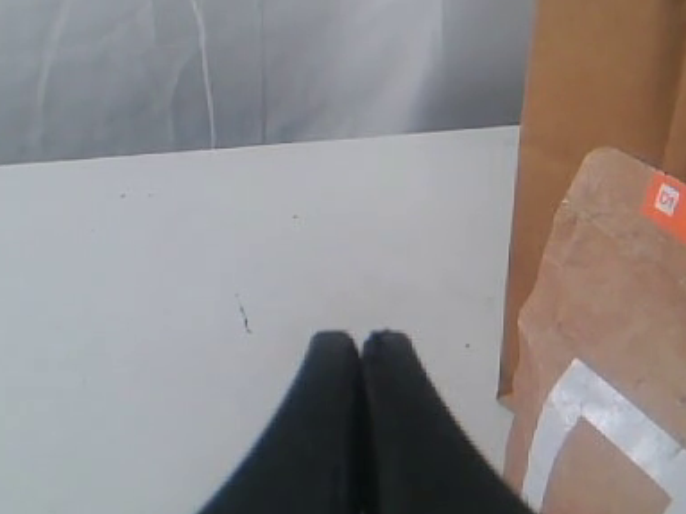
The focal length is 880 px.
* **the spot at (x=226, y=445) camera range:** 42 centimeters
* **depth of the spot at (x=658, y=115):** 33 centimeters
* **the spot at (x=613, y=102) or the spot at (x=486, y=321) farther away:** the spot at (x=486, y=321)
* **measured depth of the spot at (x=350, y=439):** 9 centimeters
* **measured depth of the spot at (x=348, y=380):** 10 centimeters
